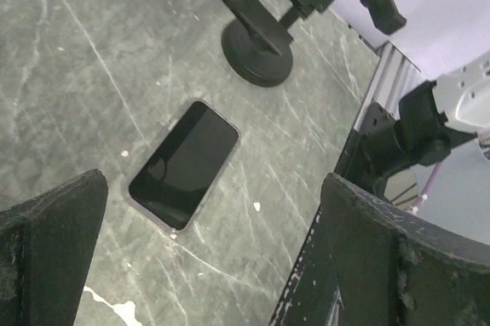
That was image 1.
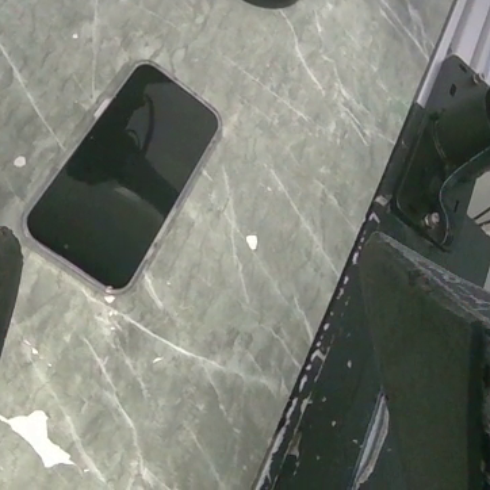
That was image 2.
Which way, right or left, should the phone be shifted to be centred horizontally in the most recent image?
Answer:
right
